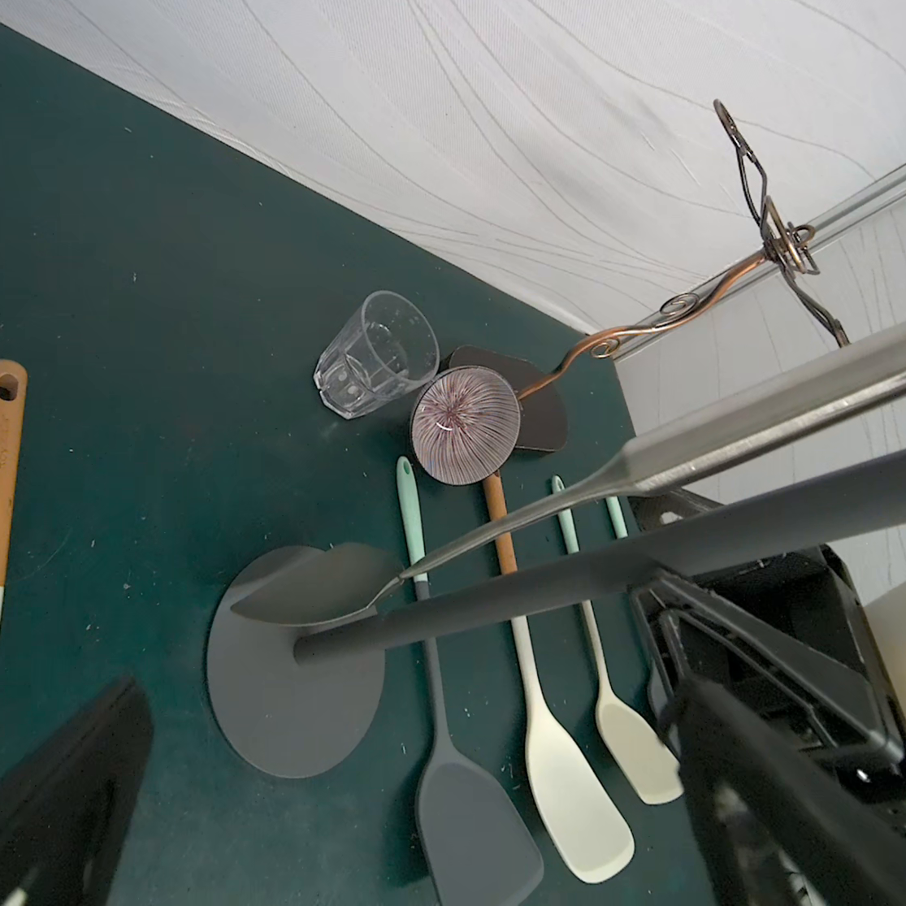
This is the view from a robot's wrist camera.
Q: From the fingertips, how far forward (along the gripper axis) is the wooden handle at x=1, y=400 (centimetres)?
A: 21.9 cm
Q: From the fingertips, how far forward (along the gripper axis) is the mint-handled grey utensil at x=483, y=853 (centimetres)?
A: 15.3 cm
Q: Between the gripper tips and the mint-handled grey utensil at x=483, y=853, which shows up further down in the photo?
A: The mint-handled grey utensil at x=483, y=853
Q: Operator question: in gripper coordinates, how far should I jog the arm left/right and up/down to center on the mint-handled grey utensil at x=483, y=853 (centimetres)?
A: Right 5.2 cm / down 36.6 cm
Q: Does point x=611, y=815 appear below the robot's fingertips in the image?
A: Yes
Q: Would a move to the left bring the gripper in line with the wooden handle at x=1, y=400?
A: Yes
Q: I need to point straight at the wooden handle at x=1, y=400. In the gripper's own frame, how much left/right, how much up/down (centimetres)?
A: Left 23.7 cm / down 5.4 cm
